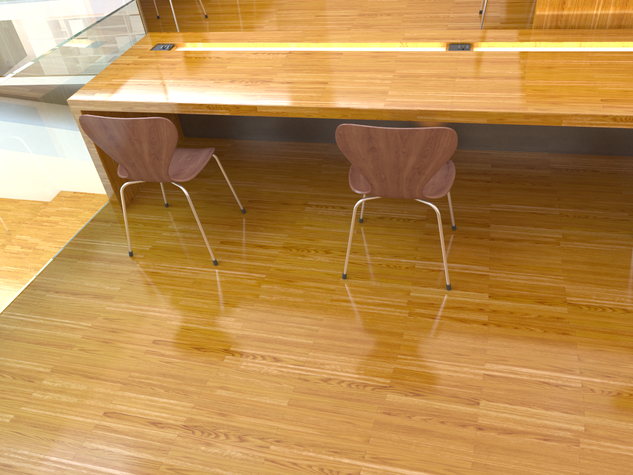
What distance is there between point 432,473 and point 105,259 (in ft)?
5.41

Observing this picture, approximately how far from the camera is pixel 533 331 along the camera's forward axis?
1915 mm

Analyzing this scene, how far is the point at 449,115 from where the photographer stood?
6.39 ft

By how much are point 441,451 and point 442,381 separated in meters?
0.24

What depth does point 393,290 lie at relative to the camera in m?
2.13

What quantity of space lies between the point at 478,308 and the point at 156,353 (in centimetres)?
119

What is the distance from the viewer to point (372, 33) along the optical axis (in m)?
2.56

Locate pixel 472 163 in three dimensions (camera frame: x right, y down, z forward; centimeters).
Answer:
(78, -37, 273)

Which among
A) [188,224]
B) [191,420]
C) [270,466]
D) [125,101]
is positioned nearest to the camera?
[270,466]

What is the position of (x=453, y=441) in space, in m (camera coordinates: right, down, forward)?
(0.41, 0.61, 1.64)

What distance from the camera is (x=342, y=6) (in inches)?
141

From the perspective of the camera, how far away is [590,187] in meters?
2.49

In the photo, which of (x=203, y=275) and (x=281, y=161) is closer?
(x=203, y=275)

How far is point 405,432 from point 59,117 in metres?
1.93

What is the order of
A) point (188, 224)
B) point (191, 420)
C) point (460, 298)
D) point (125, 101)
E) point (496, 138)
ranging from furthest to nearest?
point (496, 138)
point (188, 224)
point (125, 101)
point (460, 298)
point (191, 420)

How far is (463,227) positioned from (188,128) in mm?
1703

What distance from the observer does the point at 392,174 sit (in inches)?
72.7

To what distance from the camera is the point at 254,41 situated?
2628 mm

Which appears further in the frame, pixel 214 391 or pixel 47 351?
pixel 47 351

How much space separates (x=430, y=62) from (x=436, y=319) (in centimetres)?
105

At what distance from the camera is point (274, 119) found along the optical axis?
9.83 ft

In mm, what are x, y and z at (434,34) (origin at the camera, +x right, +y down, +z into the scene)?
(533, -911, 2468)

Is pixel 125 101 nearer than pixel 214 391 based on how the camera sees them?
No
